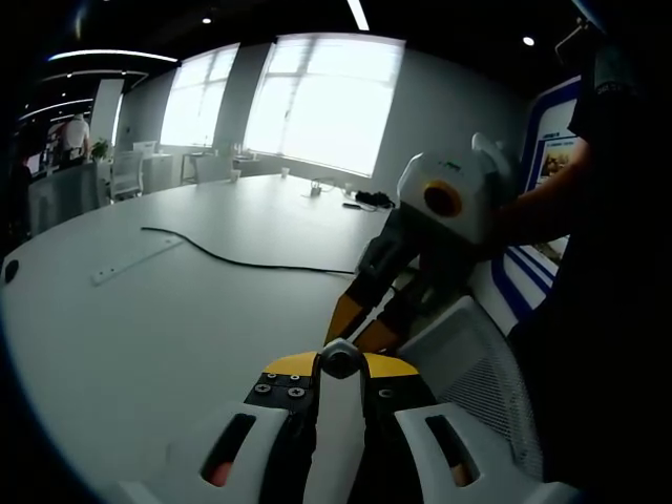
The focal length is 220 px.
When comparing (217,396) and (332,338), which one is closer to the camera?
(332,338)

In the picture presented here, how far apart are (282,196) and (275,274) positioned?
815 mm

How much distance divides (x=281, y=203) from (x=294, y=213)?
0.537 feet

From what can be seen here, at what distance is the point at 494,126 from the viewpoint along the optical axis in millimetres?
1682

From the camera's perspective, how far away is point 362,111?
2190mm

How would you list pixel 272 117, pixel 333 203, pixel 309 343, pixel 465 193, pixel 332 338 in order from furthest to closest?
pixel 272 117, pixel 333 203, pixel 309 343, pixel 332 338, pixel 465 193

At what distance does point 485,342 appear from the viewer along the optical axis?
228 millimetres

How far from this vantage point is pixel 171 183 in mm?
2884

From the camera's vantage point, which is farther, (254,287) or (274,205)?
(274,205)

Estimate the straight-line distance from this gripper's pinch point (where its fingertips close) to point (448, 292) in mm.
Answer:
93

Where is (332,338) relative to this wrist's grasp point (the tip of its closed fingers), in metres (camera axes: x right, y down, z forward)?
(-0.009, 0.004, 0.043)

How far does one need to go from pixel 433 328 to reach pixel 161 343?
0.435m

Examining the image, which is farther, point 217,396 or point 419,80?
point 419,80

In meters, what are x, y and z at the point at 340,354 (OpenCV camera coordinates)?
(0.001, 0.056, 0.115)

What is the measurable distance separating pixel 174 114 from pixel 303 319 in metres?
5.095

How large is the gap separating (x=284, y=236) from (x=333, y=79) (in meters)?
2.547

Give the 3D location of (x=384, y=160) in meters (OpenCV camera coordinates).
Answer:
(0.498, -1.044, 2.269)

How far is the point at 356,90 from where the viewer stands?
211.0 centimetres

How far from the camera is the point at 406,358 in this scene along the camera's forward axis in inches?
13.60

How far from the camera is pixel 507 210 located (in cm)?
19.7

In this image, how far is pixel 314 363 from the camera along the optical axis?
0.097 meters

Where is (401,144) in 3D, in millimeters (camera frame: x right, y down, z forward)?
(672, -1198, 2142)

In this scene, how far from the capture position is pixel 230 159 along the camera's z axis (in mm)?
1464

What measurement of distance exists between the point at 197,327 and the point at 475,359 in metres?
0.421

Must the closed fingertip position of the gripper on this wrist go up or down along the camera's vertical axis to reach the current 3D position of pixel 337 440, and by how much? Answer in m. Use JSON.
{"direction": "down", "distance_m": 0.169}

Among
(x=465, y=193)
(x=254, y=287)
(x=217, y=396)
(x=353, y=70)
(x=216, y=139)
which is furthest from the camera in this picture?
(x=216, y=139)

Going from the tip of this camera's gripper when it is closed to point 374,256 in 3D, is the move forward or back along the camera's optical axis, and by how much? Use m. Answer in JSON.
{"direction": "forward", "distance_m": 0.063}
